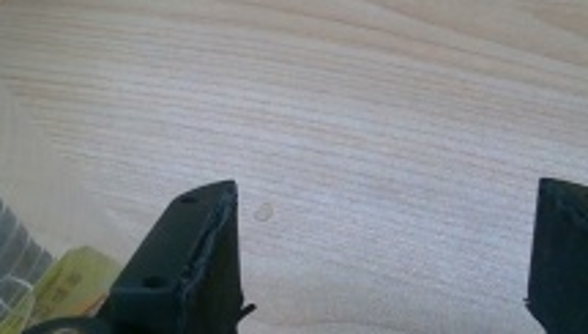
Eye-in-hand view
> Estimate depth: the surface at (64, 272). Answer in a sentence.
I'd estimate 0.129 m.
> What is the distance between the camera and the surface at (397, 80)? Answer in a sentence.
I'd estimate 0.179 m.
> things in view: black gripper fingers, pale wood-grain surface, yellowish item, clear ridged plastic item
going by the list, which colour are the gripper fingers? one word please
black
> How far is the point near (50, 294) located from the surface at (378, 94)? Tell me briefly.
approx 0.103 m
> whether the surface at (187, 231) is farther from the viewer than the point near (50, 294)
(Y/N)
N
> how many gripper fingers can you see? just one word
two
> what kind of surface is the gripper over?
a light wood-grain surface
